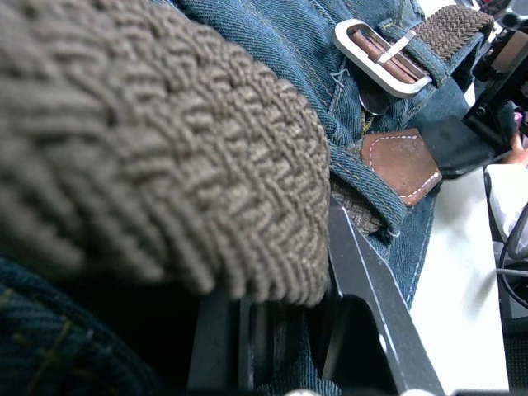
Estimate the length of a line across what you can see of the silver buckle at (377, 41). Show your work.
Real size ≈ 4.5 cm
Opposite edges: (352, 19), (426, 84)
Apparent size = √((426 − 352)² + (84 − 19)²) = 98 px
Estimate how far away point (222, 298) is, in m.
0.062
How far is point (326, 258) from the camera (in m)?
0.064
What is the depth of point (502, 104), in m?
0.172
